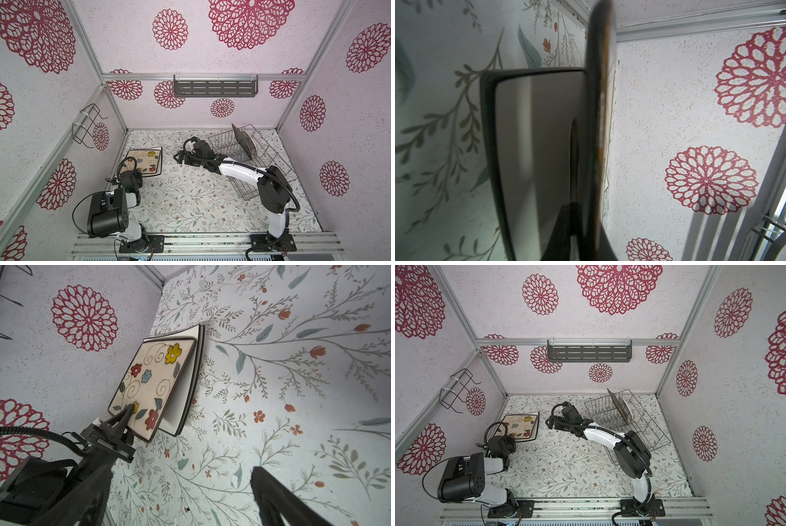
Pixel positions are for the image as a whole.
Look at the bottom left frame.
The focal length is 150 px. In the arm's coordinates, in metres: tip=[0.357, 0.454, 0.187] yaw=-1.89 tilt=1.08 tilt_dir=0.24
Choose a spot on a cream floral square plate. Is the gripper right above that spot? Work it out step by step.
Cream floral square plate: at (155, 378)
Spot straight below the gripper: (262, 464)
Gap right in the image ≈ -0.179 m
Gap up in the image ≈ 0.165 m
Image right, in the arm's axes = (cos(yaw), sin(yaw)) = (cos(-1.89), sin(-1.89)) = (-0.314, -0.949)
Image up, in the arm's axes = (-sin(yaw), cos(yaw)) = (0.949, -0.314)
Move = gap right × image right + gap up × image up = -0.179 × (-0.314, -0.949) + 0.165 × (0.949, -0.314) = (0.213, 0.118) m
New position = tip + move = (0.357, 0.454) + (0.213, 0.118) = (0.570, 0.572) m
Length of the move = √(0.213² + 0.118²) = 0.244 m
Lined up (within 0.02 m)? 0.244 ≥ 0.02, so no
